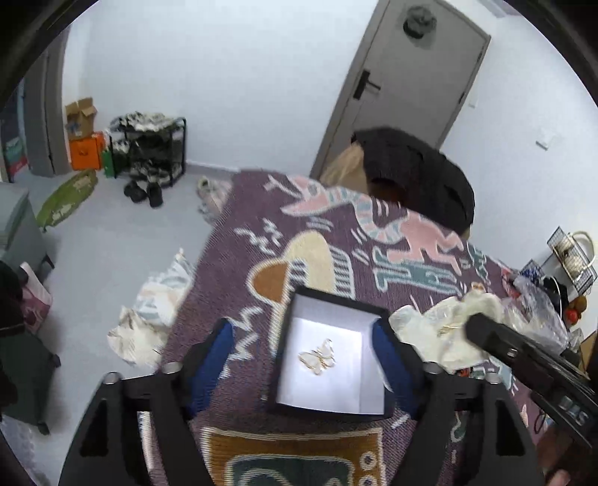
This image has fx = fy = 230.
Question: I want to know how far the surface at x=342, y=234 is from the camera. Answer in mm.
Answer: 396

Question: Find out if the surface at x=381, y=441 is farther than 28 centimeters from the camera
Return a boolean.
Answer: false

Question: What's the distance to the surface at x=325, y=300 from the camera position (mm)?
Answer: 229

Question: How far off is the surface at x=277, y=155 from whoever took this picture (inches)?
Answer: 62.5

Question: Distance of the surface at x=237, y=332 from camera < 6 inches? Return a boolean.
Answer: false

